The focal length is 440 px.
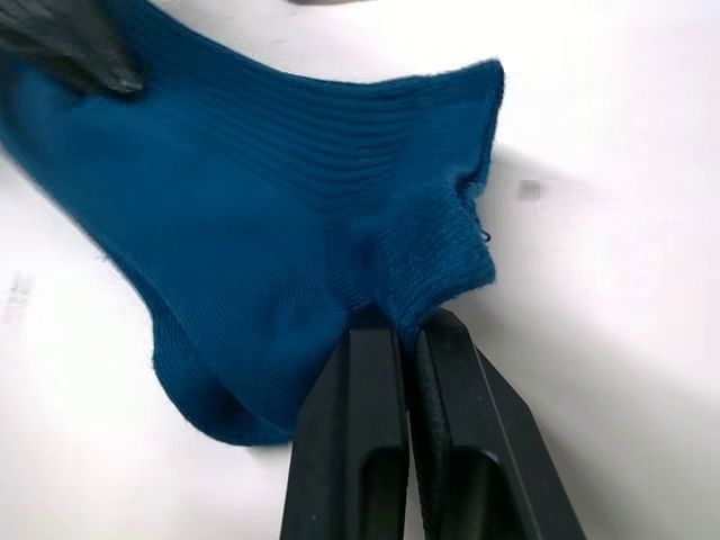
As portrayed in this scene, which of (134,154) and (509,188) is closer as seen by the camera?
(509,188)

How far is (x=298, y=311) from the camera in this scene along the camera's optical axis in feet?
0.321

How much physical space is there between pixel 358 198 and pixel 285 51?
8.7 cm

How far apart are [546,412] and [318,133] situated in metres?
0.090

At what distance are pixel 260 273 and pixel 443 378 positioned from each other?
2.21 inches

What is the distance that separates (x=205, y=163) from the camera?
134 millimetres

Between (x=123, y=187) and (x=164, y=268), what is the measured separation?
41 mm

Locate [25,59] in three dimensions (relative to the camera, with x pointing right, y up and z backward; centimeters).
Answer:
(-11.2, 7.0, -14.5)

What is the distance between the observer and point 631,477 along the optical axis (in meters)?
0.086

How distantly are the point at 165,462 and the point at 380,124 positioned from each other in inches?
3.77

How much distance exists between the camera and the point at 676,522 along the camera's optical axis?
0.082 metres

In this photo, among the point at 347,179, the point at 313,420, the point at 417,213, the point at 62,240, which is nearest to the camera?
the point at 313,420

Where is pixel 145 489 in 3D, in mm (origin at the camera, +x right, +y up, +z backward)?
(-48, -50, -98)

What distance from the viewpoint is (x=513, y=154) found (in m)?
0.121

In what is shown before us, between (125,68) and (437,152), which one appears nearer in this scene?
(437,152)

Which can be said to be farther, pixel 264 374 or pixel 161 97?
pixel 161 97

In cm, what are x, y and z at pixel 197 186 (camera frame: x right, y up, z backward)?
(-4.8, 2.4, -12.9)

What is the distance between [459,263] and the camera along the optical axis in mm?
77

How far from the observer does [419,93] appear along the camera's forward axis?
108 millimetres

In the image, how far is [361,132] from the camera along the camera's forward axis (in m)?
0.116

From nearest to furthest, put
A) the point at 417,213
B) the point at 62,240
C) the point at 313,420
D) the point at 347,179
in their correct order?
the point at 313,420 < the point at 417,213 < the point at 347,179 < the point at 62,240

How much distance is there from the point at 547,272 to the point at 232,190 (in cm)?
8.7

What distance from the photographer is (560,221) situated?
0.368 ft
